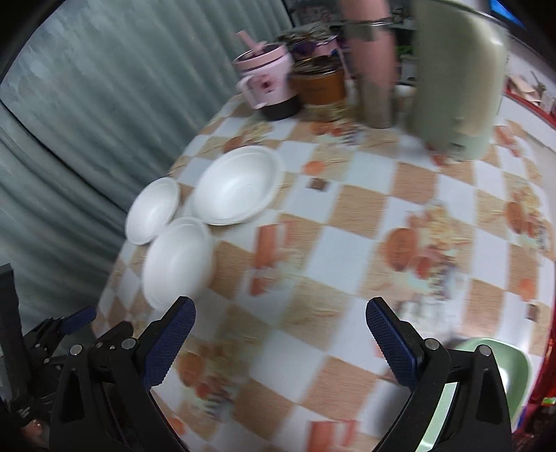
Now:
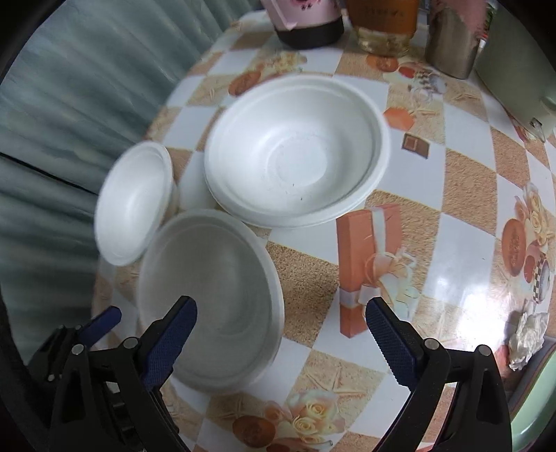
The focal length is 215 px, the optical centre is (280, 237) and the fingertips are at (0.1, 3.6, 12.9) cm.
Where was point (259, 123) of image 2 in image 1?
[228, 175]
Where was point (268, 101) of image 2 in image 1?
[231, 162]
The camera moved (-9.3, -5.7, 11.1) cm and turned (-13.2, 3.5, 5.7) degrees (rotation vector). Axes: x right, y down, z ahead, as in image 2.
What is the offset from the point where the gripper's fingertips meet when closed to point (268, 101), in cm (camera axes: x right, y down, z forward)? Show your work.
Match in image 1: (231, 162)
Lens distortion: significant, but it mostly cancels in the depth
Without the rotation = (231, 162) rotated by (13.2, -3.5, -5.7) degrees = (199, 105)
Disparity in x = 199 - 268 = -69 px
Pixels from centre = 199 - 280 = -81 px
Depth = (focal length * move right - pixels from centre * move ahead) / disparity = (215 * (-9.3) - (-81) * 11.1) / (-69) = (-1999.5 - (-899.1)) / (-69) = -1100.4 / (-69) = 15.9 cm
Right of the camera ~ -1.1 cm
Down from the camera ~ -11.8 cm
From the fingertips = (right, down, depth) - fingertips = (-1.1, -11.8, 15.9) - (0.1, 3.6, 12.9) = (-1.2, -15.4, 3.0) cm
Between the fingers? no
